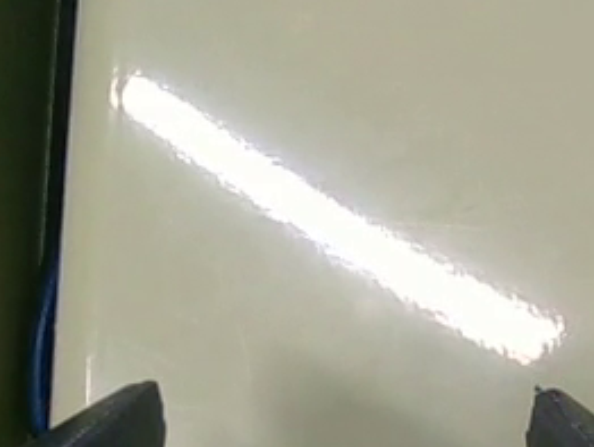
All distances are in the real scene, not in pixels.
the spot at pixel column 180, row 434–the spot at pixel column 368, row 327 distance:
4.5 cm
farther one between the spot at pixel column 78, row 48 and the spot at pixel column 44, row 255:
the spot at pixel column 44, row 255
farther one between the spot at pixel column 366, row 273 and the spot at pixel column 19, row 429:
the spot at pixel column 19, row 429
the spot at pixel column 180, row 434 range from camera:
18.7 cm
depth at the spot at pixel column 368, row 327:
18.4 cm
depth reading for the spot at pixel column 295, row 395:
18.3 cm
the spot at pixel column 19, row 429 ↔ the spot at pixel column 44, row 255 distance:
7.2 cm
